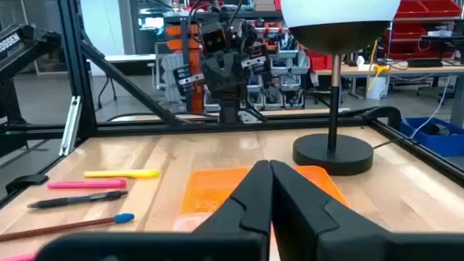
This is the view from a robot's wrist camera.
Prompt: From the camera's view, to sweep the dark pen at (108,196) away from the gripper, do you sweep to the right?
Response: no

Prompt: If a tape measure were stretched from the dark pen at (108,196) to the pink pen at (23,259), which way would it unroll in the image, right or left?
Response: left

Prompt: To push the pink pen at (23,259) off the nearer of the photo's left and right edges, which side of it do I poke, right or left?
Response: right

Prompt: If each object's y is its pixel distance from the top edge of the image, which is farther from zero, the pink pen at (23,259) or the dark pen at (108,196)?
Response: the pink pen

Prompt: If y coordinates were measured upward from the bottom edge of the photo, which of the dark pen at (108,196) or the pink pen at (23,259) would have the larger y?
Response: the dark pen

